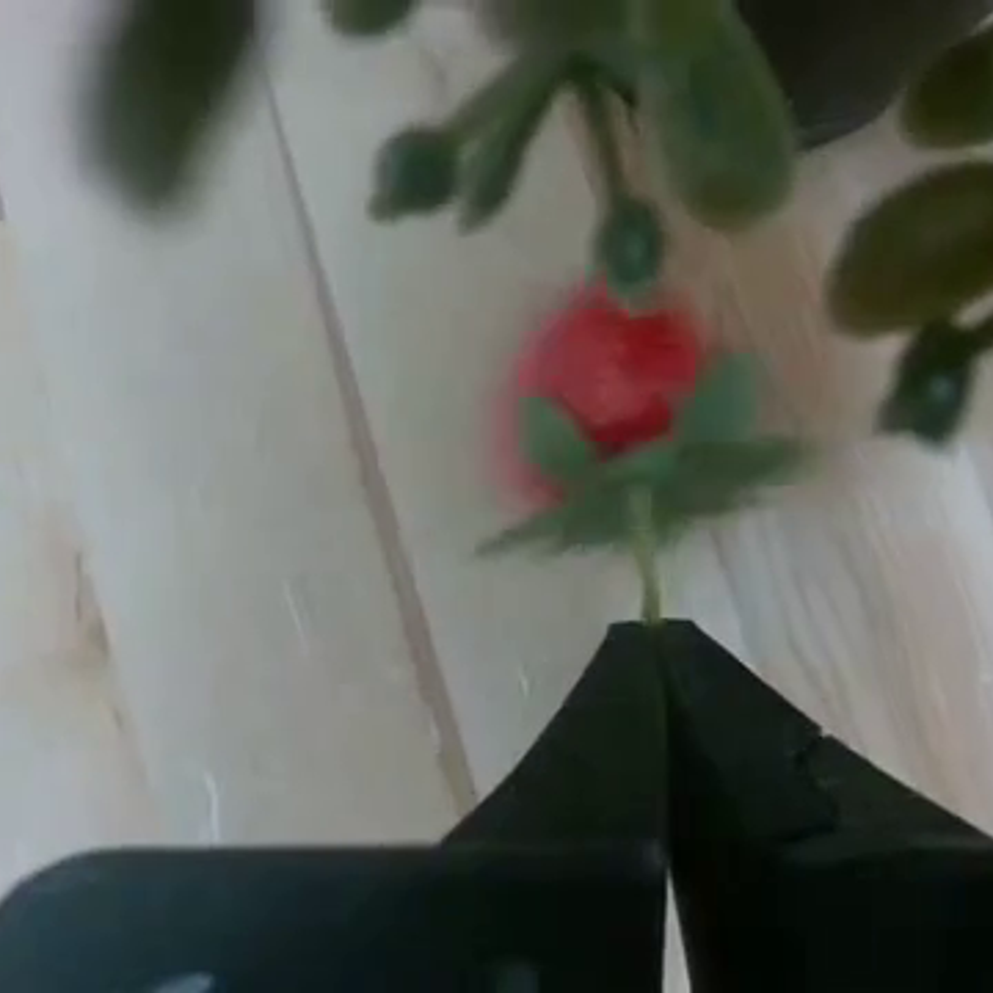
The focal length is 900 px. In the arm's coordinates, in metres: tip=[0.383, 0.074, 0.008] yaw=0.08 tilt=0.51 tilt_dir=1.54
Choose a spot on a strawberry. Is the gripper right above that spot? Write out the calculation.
Strawberry: at (613, 382)
Going straight down, the gripper lands at: (627, 651)
Error right in the image ~ -0.002 m
Error up in the image ~ 0.040 m
Image right, in the arm's axes = (cos(yaw), sin(yaw)) = (cos(0.08), sin(0.08)) = (0.997, 0.080)
Image up, in the arm's axes = (-sin(yaw), cos(yaw)) = (-0.080, 0.997)
Move = error right * image right + error up * image up = -0.002 * (0.997, 0.080) + 0.040 * (-0.080, 0.997) = (-0.005, 0.040) m
Goal = tip + move = (0.383, 0.074) + (-0.005, 0.040) = (0.378, 0.114) m
Length of the move = sqrt((-0.005)**2 + 0.040**2) = 0.040 m
Lined up (within 0.02 m)? 0.040 >= 0.02, so no
